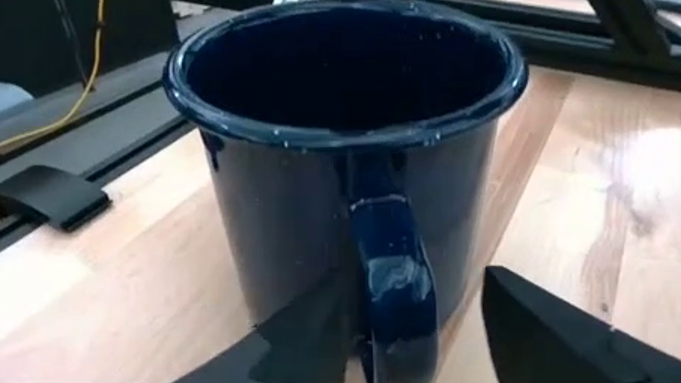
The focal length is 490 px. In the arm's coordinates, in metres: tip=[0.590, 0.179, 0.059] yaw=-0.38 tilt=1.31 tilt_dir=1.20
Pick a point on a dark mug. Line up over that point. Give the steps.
Dark mug: at (343, 96)
Where the gripper would land: (414, 285)
Offset right in the picture: about -0.020 m
Offset up in the picture: about 0.092 m
Picture right, in the arm's axes = (cos(yaw), sin(yaw)) = (cos(-0.38), sin(-0.38)) = (0.929, -0.371)
Picture up, in the arm's axes = (-sin(yaw), cos(yaw)) = (0.371, 0.929)
Move = offset right * picture right + offset up * picture up = -0.020 * (0.929, -0.371) + 0.092 * (0.371, 0.929) = (0.016, 0.093) m
Target = tip + move = (0.590, 0.179) + (0.016, 0.093) = (0.606, 0.272) m
Length of the move = sqrt(0.016^2 + 0.093^2) = 0.094 m
Lined up to begin with (within 0.02 m)? 0.094 >= 0.02, so no
